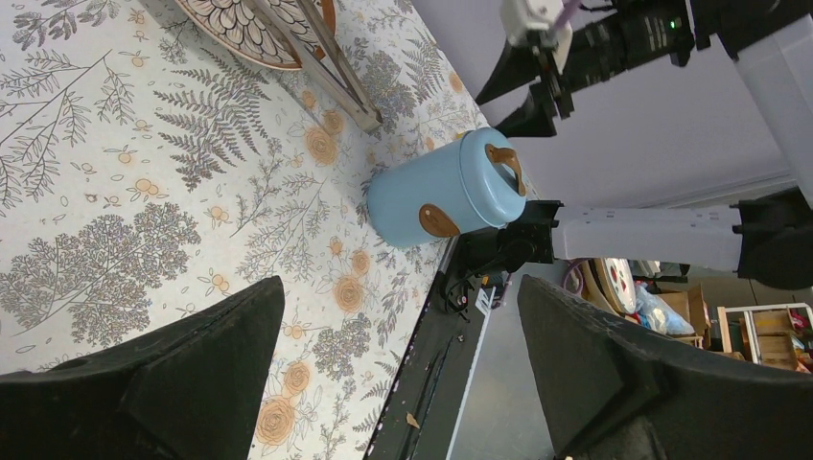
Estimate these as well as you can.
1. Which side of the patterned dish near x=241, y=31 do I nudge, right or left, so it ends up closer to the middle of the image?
left
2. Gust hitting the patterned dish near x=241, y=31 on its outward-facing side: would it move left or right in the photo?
right
